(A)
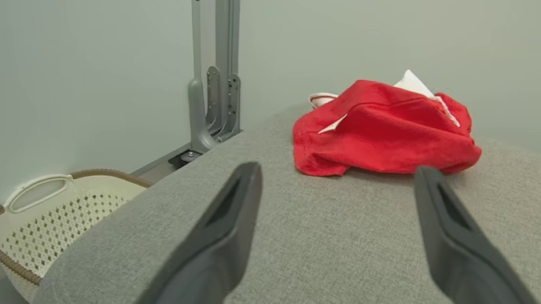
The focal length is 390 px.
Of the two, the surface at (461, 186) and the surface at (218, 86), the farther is the surface at (218, 86).
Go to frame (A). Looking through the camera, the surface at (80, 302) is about 246 mm away.
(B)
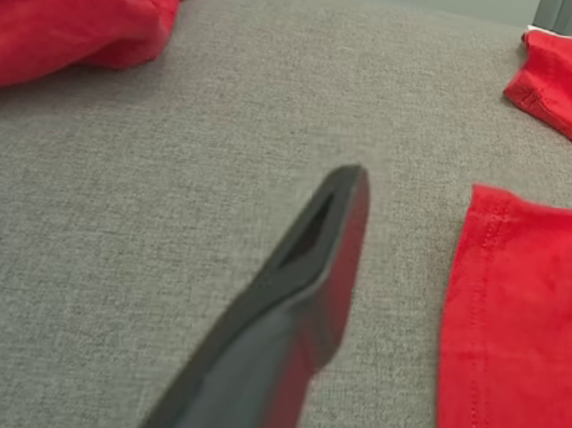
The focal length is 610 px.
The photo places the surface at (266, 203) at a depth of 254 mm.
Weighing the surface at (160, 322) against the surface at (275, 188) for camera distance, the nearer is the surface at (160, 322).
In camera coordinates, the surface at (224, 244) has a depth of 238 mm.
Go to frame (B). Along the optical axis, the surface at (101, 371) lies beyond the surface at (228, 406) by 131 mm.
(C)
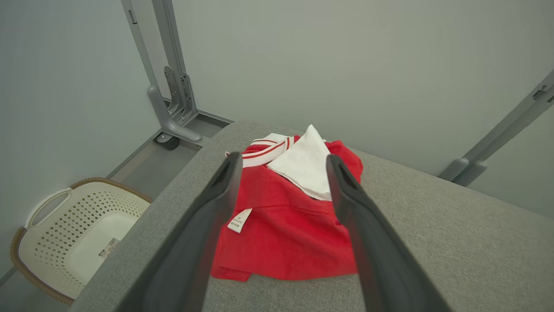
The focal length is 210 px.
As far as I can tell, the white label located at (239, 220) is 262 mm from the camera.
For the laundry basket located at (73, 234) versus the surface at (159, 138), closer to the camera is the laundry basket located at (73, 234).
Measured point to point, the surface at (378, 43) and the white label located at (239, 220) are 453 mm apart.
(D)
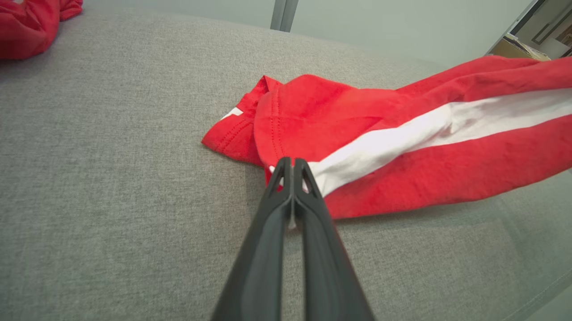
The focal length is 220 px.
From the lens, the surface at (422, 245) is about 172 mm away.
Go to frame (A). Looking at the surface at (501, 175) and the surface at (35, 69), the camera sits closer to the surface at (501, 175).
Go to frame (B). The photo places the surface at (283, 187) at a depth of 260 mm.
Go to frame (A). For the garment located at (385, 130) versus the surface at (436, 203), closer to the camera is the surface at (436, 203).
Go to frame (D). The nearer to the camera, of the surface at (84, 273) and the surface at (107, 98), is the surface at (84, 273).
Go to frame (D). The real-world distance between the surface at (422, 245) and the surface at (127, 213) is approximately 213 mm.
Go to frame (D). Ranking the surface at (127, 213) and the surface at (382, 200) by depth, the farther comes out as the surface at (382, 200).
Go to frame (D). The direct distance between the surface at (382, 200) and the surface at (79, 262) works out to 187 mm.
